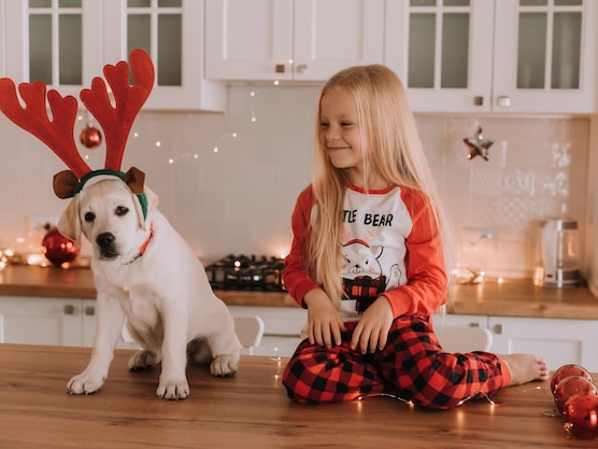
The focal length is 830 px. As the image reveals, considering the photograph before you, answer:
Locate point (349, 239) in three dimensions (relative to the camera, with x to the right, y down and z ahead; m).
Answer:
(0.11, 0.03, 1.81)

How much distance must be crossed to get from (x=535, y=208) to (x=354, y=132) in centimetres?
157

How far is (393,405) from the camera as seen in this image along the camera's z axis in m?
1.51

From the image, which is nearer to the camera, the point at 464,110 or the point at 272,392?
the point at 272,392

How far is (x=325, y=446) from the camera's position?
1.28m

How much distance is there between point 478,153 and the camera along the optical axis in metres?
3.04

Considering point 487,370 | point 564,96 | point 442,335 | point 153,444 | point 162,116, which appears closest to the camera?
point 153,444

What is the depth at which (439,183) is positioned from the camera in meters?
3.16

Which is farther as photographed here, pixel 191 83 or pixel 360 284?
pixel 191 83

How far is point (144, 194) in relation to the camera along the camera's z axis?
152cm

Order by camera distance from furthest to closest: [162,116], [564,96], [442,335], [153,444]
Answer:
[162,116], [564,96], [442,335], [153,444]

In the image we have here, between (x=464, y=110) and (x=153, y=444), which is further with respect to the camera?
(x=464, y=110)

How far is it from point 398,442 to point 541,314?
1458mm

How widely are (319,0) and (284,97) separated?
491mm

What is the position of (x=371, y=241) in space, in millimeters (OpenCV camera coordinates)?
(157, 37, 1793)

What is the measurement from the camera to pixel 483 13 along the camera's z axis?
9.15 ft

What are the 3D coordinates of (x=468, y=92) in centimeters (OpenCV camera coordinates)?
(58, -45, 281)

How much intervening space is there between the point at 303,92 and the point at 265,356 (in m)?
1.57

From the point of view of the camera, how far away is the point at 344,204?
185 centimetres

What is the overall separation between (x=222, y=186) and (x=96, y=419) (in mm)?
1927

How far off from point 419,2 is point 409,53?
0.58 ft

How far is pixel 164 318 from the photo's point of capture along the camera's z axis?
158 cm

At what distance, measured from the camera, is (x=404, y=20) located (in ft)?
9.20
